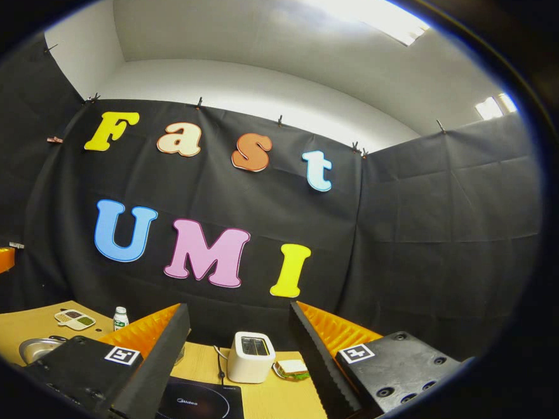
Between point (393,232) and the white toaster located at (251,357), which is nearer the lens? the white toaster located at (251,357)
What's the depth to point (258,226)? 101.4 centimeters
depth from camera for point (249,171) 108.6 centimeters
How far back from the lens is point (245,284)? 92.6 centimeters
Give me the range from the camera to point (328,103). 170.2 centimeters
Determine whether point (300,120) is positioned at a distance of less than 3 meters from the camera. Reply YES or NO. YES
